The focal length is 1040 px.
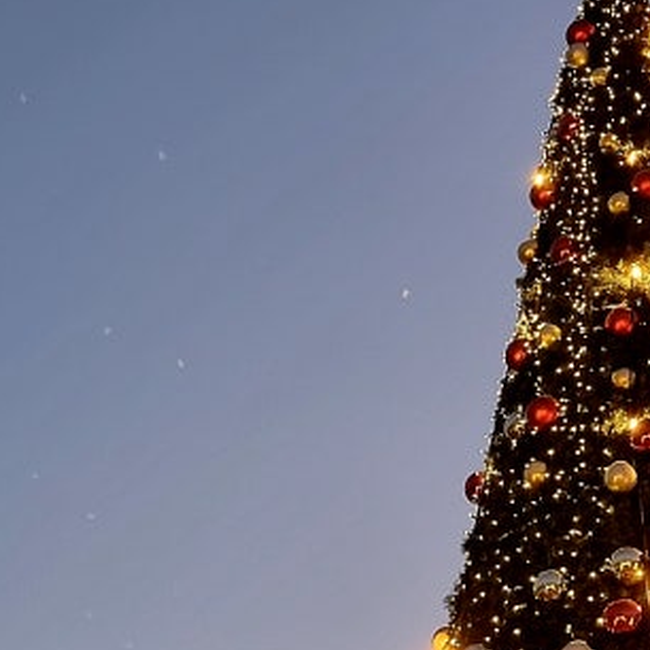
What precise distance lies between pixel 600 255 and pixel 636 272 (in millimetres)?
187

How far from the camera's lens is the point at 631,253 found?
14.6ft

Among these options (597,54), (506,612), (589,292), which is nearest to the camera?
(506,612)

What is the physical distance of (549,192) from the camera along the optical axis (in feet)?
16.2

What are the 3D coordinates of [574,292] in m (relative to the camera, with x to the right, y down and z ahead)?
(1.06, -0.14, 4.40)

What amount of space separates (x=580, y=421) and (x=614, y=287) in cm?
74

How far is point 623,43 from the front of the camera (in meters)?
5.43

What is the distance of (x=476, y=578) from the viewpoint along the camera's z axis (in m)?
3.75

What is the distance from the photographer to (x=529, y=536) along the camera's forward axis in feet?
12.0

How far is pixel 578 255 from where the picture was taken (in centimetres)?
455

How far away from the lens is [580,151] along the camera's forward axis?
16.3ft

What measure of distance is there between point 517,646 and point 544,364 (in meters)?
1.29

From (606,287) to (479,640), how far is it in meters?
1.64

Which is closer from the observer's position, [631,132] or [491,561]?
[491,561]

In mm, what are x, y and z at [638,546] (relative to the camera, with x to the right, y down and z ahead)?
(1083, 758, 3431)

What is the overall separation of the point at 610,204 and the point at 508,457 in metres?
1.32

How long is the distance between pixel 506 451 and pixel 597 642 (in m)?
1.03

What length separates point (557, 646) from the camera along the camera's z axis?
329 cm

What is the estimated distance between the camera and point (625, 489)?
11.7 ft

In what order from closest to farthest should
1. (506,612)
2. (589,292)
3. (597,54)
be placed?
(506,612) → (589,292) → (597,54)

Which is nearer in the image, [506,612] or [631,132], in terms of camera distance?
[506,612]

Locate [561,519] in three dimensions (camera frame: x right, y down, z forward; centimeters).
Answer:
(85, 69, 361)

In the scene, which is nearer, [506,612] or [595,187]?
[506,612]
